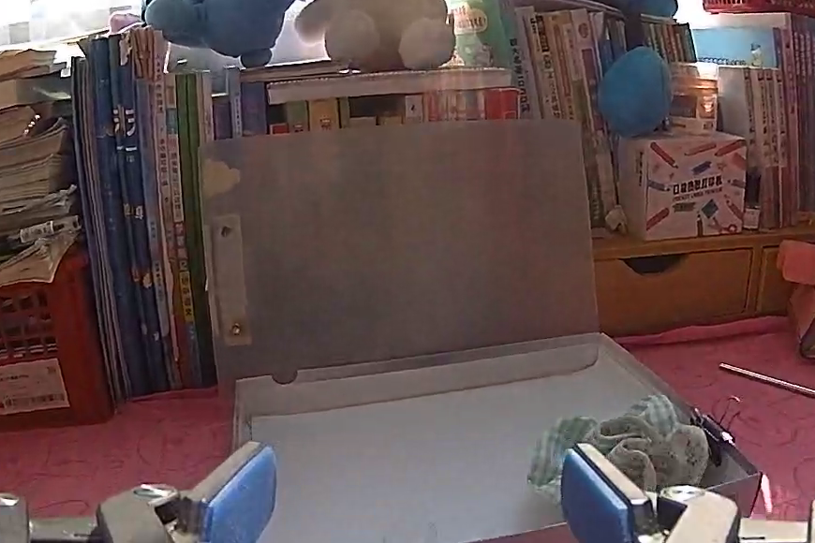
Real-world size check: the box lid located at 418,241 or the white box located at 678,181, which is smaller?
white box
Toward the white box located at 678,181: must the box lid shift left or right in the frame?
right
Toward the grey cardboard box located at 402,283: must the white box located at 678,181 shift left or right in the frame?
left
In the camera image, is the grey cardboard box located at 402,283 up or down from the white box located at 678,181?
down
